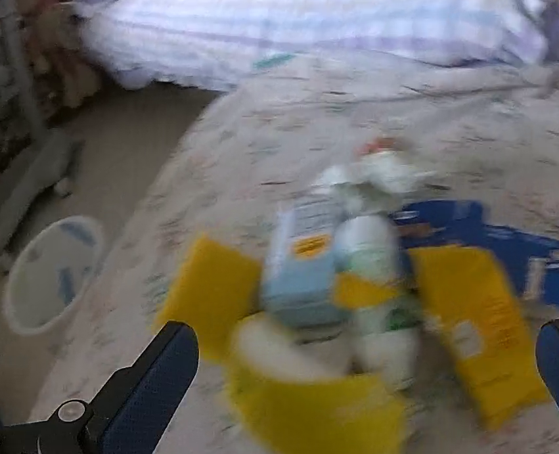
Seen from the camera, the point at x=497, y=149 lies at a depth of 34 centimetres.
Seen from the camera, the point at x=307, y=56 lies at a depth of 49 centimetres.
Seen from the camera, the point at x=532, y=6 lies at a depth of 30 centimetres.
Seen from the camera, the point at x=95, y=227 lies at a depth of 50 centimetres.
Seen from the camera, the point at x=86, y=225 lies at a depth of 51 centimetres.
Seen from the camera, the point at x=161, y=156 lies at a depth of 116 centimetres.
